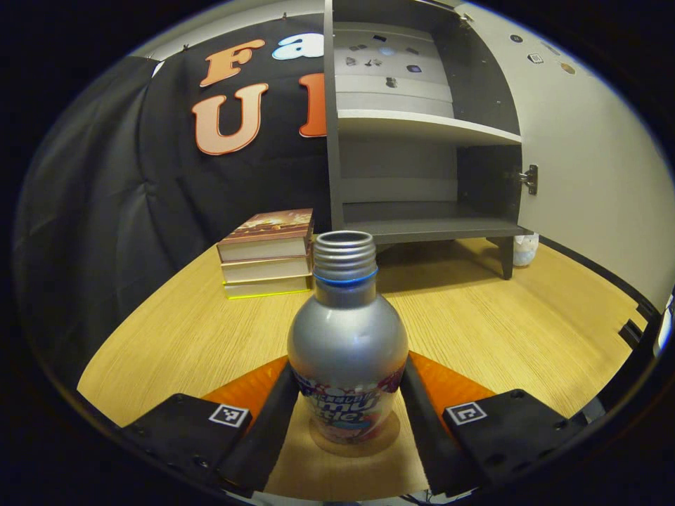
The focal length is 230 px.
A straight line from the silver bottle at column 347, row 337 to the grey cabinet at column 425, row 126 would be 14.4 inches long.
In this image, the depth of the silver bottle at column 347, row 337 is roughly 3.6 inches.
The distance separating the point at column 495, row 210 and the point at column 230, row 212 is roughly 32.8 inches.
